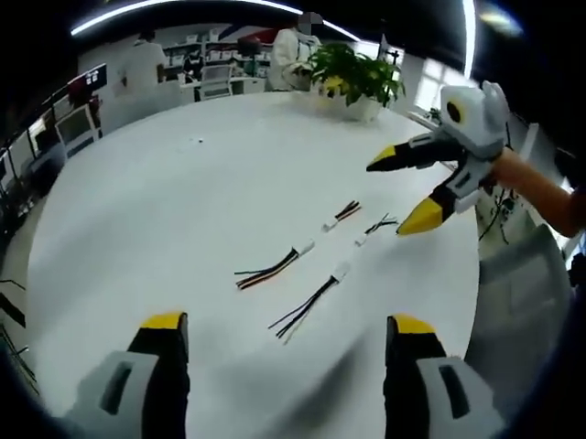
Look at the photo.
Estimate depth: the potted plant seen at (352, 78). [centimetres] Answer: 49.7 centimetres or so.
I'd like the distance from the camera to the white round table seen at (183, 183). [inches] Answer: Close to 10.3 inches.
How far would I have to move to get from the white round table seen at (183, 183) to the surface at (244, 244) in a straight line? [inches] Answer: Straight line: 6.3 inches.
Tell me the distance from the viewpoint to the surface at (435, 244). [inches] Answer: About 9.3 inches from the camera.
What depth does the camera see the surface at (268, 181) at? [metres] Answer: The depth is 0.285 metres.
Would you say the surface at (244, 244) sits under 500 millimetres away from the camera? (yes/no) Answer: yes
